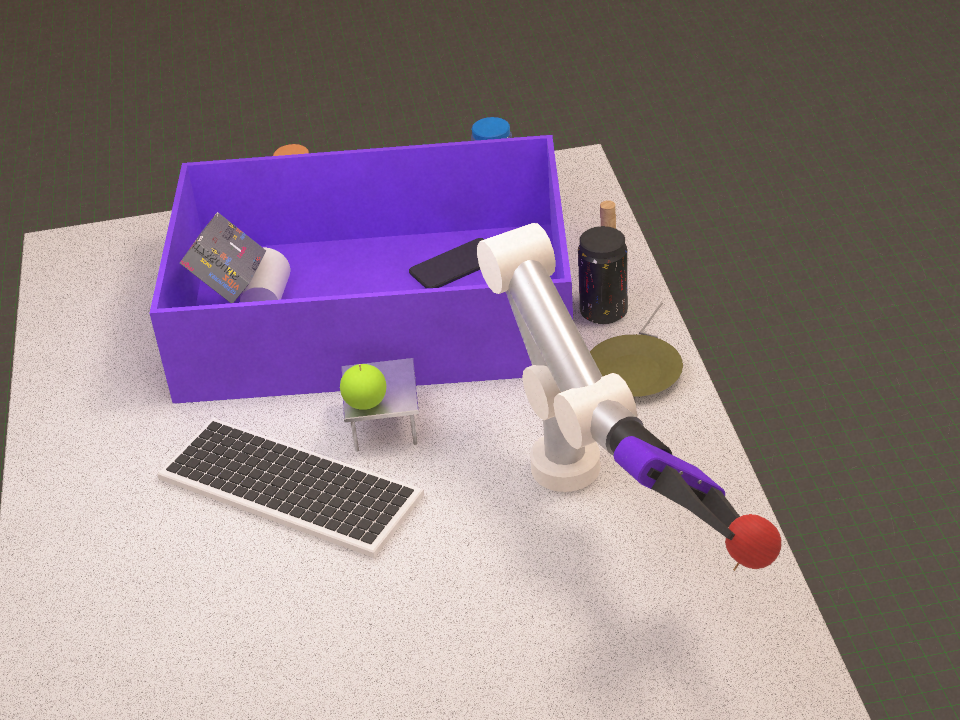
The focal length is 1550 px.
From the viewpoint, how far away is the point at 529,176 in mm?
2535

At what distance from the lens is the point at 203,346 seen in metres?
2.24

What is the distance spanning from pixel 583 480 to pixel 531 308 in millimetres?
266

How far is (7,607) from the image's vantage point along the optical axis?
2010 mm

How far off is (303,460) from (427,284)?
43.7cm

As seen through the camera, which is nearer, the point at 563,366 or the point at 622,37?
the point at 563,366

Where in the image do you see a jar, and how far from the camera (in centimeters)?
(603, 275), 231.6 centimeters

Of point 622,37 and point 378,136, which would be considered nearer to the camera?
point 378,136

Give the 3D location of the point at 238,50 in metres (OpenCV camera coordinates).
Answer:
(-0.737, -0.944, 4.728)

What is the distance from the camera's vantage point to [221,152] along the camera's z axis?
4.27 m

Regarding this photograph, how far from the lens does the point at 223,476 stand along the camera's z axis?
215.0cm

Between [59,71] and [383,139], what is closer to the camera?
[383,139]

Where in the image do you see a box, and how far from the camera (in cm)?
(224,258), 224.2 cm

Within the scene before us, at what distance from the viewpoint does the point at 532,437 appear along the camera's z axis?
7.197 ft

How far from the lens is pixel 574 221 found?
102.47 inches

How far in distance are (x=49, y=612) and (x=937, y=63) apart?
3.23m

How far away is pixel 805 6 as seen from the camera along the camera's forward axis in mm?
4697

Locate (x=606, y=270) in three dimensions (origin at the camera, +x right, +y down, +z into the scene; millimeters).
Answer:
(189, -133, 2310)

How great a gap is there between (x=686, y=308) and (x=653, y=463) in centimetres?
188.2
